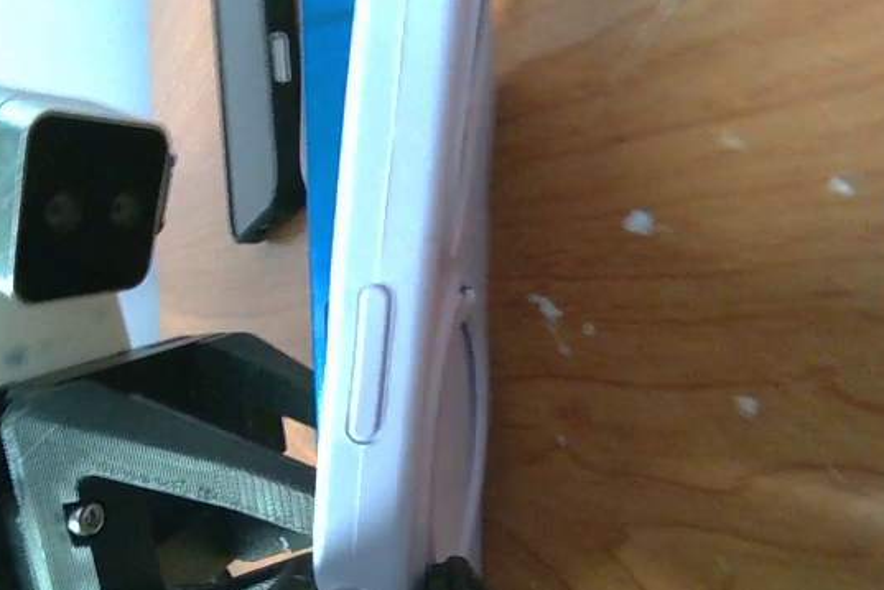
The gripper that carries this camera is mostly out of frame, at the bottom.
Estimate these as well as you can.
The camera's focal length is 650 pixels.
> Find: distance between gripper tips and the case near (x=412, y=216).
5.5 centimetres away.
